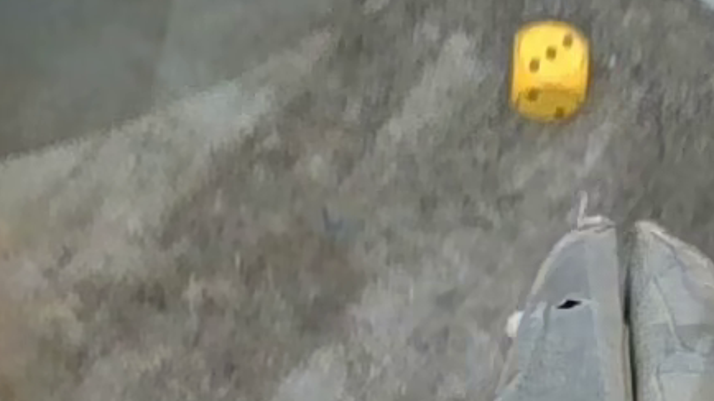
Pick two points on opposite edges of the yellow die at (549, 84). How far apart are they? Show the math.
Actual size ≈ 6.5 cm
Endpoints: (549, 22), (549, 120)
Size in pixels = 120 - 22 = 98 px
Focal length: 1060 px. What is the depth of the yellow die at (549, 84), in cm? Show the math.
Distance = focal length · actual size / size in pixels = 1060 · 6.5 / 98 = 70.3 cm
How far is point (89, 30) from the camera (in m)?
0.74
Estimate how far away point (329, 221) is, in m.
0.71
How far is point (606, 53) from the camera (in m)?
0.77
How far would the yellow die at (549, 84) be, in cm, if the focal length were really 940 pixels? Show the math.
Distance = focal length · actual size / size in pixels = 940 · 6.5 / 98 = 62.3 cm
